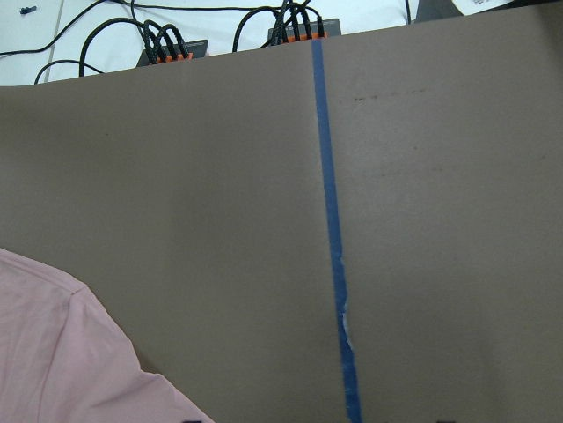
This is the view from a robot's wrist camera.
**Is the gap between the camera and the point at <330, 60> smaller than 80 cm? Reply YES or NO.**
YES

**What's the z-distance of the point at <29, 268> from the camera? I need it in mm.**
Roughly 365 mm from the viewpoint.

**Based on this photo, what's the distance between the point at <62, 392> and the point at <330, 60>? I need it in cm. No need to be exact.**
Roughly 37 cm.

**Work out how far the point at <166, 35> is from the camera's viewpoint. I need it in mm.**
518 mm, roughly.

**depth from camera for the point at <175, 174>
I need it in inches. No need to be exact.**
Looks like 15 in.

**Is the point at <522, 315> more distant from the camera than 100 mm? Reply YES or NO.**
YES

